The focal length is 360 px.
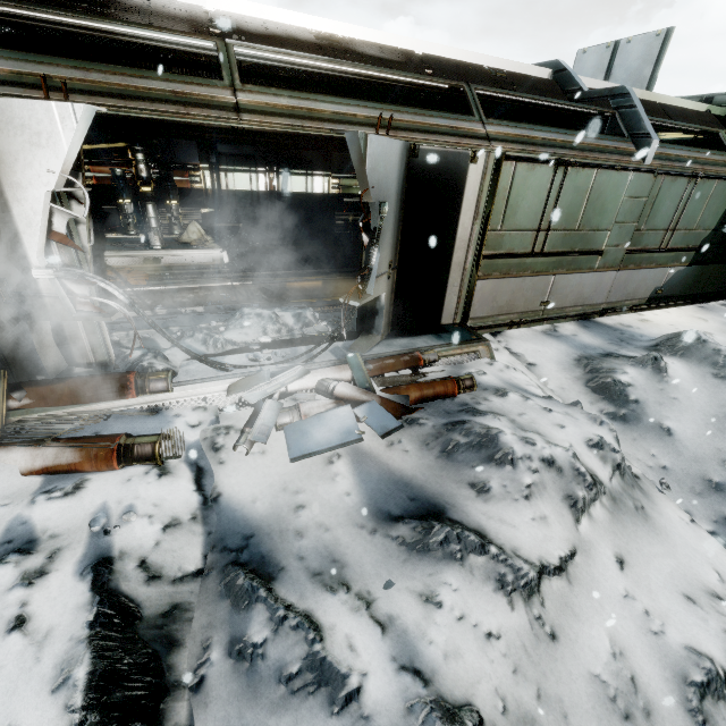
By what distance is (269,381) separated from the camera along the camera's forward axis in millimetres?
4312

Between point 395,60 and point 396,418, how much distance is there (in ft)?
20.5

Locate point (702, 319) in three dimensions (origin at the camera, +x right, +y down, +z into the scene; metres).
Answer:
(7.85, -1.01, 8.38)

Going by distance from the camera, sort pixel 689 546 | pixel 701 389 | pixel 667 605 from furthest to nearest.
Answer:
pixel 701 389 > pixel 689 546 > pixel 667 605

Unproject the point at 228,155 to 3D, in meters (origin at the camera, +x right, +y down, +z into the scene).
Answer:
(-4.05, -6.24, 10.94)

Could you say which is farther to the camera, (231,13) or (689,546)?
(231,13)

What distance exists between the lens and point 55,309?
3.65 metres

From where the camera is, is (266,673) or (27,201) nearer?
(266,673)

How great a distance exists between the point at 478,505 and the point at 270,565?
186 centimetres

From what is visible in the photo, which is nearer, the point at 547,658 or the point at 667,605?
the point at 547,658

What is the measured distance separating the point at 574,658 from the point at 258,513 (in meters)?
2.70

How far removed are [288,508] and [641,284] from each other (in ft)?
28.9

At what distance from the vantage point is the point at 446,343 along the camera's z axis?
5816 millimetres

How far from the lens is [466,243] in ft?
19.2

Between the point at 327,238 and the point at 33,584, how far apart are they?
11.9 meters

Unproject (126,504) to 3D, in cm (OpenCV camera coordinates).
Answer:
(-199, 119, 305)

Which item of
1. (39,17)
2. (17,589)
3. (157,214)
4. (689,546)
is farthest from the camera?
(157,214)

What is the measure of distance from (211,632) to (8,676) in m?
1.04

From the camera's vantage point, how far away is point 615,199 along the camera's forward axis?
21.3 feet

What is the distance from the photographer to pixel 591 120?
1147cm

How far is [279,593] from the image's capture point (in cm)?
257

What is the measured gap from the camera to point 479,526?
10.1 feet

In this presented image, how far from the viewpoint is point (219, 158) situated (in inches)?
428
